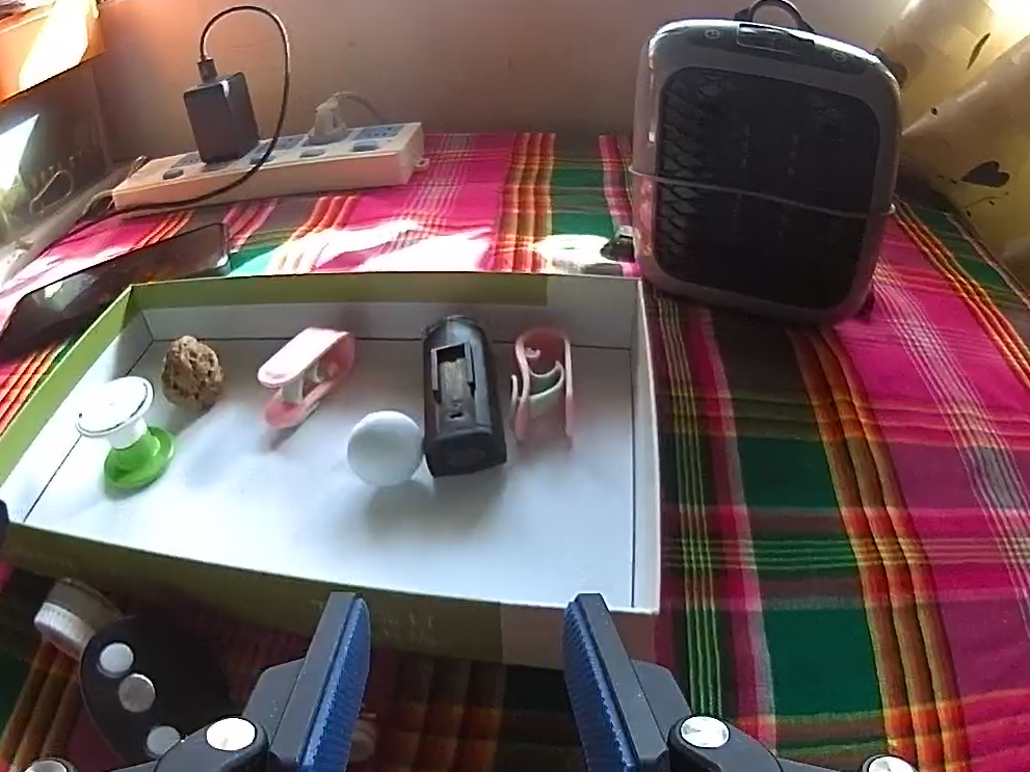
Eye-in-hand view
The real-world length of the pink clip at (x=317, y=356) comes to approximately 44 millimeters.
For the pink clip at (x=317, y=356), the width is 25 millimeters.
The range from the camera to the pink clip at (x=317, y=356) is 237 millimeters.
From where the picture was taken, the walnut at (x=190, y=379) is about 241 millimeters away.
